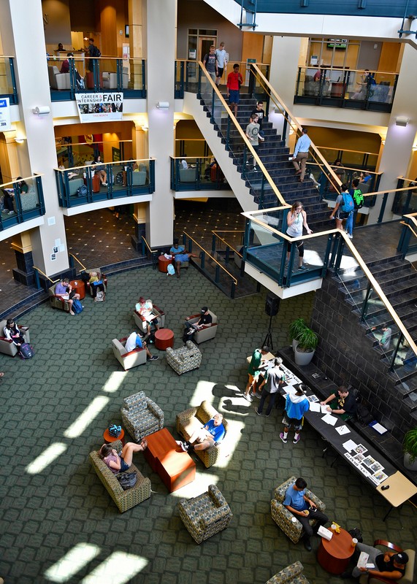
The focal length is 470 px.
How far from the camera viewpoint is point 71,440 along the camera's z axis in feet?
31.9

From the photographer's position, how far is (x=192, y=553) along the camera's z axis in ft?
25.7

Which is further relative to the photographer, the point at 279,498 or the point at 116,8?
the point at 116,8

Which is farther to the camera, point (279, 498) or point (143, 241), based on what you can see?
point (143, 241)

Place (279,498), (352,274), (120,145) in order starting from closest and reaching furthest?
(279,498) < (352,274) < (120,145)

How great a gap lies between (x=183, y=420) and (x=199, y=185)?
920 centimetres

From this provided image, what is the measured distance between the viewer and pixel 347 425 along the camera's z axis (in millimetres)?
9859

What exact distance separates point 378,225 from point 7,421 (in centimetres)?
1022

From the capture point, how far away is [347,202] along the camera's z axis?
35.1 ft

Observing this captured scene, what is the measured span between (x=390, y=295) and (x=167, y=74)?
9.91 m

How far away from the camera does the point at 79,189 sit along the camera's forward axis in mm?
14359

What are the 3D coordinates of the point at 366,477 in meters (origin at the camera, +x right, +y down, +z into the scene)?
(2.89, 3.39, 8.62)

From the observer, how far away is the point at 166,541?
26.2 ft

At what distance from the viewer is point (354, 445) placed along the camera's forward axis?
9.29 meters

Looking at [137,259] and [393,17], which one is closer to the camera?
[393,17]

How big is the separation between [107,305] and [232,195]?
6.04 metres

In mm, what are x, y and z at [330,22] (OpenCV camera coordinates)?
(3118, -6899, 12039)

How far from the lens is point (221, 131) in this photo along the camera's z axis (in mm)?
13977

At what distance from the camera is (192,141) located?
18.6 m

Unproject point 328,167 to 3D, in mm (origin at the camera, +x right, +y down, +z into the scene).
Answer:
(3316, -3448, 13039)

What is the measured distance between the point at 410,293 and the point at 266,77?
961cm

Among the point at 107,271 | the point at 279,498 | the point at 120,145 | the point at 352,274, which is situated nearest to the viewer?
the point at 279,498

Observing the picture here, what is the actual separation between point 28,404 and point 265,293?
813 cm
